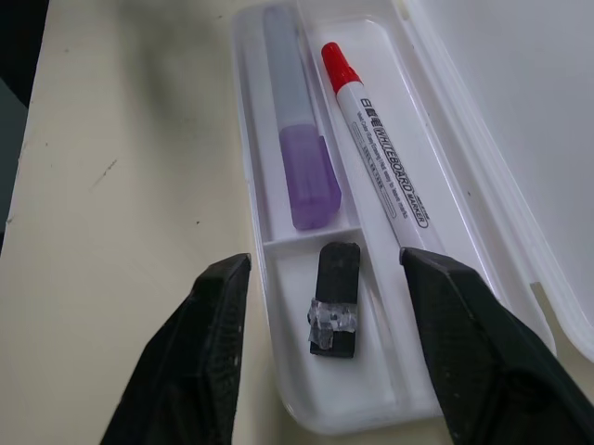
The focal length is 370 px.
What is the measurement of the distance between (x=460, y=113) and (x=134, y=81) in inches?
7.01

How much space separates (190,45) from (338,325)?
18.6cm

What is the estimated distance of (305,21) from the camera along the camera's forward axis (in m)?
0.22

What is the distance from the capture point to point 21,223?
0.17 metres

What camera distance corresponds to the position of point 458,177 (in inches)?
6.51

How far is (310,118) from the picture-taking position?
0.17 metres

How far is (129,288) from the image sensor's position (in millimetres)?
152

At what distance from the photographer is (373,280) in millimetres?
146

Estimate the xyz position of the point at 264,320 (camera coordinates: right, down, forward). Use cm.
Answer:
(-1.1, 3.9, 14.4)

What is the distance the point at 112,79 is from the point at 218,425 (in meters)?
0.21

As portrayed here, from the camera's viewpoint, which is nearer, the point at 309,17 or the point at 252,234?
the point at 252,234

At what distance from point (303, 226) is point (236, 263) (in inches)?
2.20

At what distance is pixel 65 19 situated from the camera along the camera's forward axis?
0.24m

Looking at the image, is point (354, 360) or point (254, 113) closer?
point (354, 360)

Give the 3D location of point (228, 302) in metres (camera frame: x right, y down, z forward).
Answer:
(-0.013, 0.018, 0.079)

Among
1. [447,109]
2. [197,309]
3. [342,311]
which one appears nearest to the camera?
[197,309]

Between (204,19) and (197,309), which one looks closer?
(197,309)

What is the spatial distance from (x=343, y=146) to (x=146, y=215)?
0.324 feet

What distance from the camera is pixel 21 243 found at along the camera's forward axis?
0.537 ft

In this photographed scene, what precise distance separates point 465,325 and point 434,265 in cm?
1.9

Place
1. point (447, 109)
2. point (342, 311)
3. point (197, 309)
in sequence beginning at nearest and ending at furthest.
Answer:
point (197, 309) → point (342, 311) → point (447, 109)

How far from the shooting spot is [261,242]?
0.15 m

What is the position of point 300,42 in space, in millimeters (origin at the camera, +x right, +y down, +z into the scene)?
(5, -99, 201)
